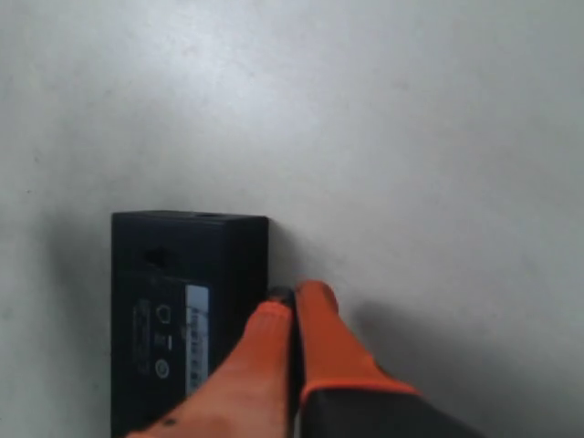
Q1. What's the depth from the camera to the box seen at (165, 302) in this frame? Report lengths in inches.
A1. 5.2 inches

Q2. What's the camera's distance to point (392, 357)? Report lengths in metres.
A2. 0.129 metres

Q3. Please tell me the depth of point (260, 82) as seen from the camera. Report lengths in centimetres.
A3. 14.8 centimetres

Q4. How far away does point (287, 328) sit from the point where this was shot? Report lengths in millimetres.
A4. 93 millimetres

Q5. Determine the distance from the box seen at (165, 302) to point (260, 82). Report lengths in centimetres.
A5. 7.5 centimetres

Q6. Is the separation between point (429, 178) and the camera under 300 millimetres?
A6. yes

